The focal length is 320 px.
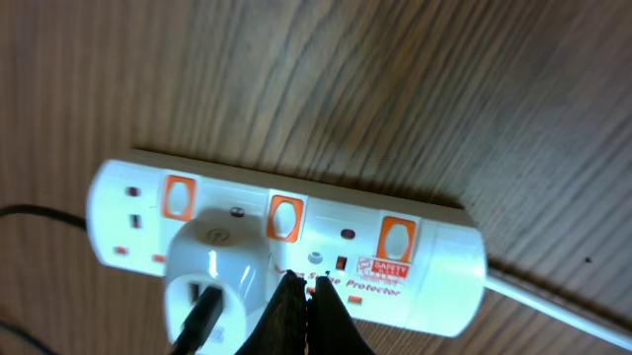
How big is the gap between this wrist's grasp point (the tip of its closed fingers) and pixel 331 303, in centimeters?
2.1

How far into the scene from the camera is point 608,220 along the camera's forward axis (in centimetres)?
16.1

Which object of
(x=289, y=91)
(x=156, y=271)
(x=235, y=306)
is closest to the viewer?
(x=235, y=306)

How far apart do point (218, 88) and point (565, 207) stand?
0.611 feet

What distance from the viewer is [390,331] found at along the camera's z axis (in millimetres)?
209

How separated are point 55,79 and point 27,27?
0.03 metres

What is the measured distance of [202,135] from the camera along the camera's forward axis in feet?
0.56

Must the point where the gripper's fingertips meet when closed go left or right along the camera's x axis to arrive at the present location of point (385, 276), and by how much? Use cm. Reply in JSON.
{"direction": "right", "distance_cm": 3.6}

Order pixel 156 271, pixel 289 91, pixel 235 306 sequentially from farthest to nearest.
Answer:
1. pixel 156 271
2. pixel 289 91
3. pixel 235 306

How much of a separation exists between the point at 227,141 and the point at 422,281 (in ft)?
0.40

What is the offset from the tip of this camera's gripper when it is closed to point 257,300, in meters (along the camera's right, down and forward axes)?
(-0.024, 0.019, 0.045)

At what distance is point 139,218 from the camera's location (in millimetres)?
165

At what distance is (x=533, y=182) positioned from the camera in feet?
0.52

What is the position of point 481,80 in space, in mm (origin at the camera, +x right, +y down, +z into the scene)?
(76, -43, 144)

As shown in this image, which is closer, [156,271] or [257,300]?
[257,300]

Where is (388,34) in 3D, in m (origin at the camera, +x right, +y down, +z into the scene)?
(0.034, -0.063, 0.142)

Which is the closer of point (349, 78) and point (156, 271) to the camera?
point (349, 78)

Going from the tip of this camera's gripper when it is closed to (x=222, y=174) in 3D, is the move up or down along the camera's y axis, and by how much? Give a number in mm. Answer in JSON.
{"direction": "up", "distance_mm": 36}

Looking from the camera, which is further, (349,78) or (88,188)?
(88,188)

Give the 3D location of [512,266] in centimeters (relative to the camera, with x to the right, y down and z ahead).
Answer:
(11.2, 5.1, 17.8)

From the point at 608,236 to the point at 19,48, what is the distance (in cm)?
32.1

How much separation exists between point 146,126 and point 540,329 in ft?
0.85

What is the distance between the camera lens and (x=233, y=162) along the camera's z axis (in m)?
0.17

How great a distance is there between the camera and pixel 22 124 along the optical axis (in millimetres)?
183

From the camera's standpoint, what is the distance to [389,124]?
0.515ft

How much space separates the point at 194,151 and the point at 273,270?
0.256 ft

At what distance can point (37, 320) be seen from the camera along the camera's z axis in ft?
0.82
